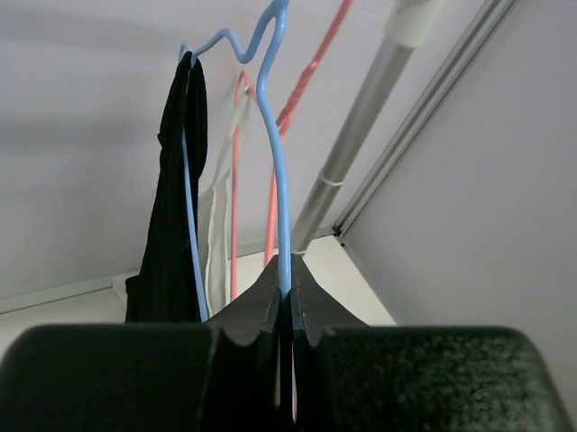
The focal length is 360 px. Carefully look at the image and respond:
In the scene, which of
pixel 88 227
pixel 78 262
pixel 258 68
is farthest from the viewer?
pixel 78 262

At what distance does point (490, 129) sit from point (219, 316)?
23.48 inches

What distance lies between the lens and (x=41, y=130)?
33.7 cm

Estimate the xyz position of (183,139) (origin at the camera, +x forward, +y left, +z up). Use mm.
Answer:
(265, 81, 62)

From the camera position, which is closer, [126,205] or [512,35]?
[126,205]

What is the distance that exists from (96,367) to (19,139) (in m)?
0.397

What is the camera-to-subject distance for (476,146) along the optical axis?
57.2cm

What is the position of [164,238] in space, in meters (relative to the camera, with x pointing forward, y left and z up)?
(0.301, 0.108, -0.014)

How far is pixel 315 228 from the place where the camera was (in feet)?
1.097

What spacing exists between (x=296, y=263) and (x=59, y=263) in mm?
468

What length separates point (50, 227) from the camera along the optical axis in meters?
0.425

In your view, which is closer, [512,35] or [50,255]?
[50,255]

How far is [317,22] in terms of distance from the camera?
0.401m

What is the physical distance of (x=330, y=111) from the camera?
52.5cm

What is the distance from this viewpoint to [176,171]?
0.277 metres

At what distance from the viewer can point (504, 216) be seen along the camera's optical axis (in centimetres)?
55.5

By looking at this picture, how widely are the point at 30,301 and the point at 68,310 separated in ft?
0.159

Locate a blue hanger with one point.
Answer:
(280,177)
